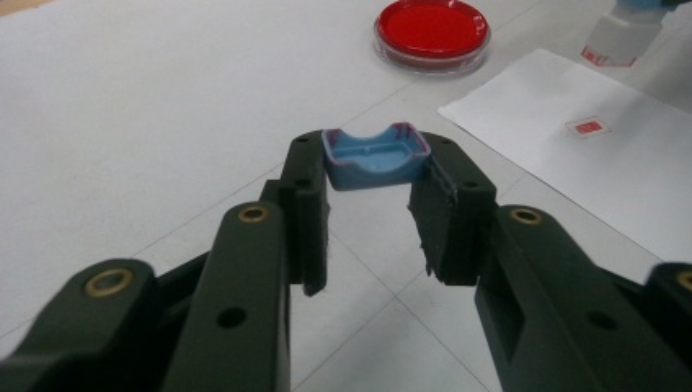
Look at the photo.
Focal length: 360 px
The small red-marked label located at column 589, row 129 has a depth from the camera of 20 cm.
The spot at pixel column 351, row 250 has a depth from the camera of 16 cm.
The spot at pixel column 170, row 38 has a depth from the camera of 27 cm.
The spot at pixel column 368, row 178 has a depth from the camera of 8 cm.
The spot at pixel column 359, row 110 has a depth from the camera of 22 cm.
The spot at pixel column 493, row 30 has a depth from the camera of 27 cm.
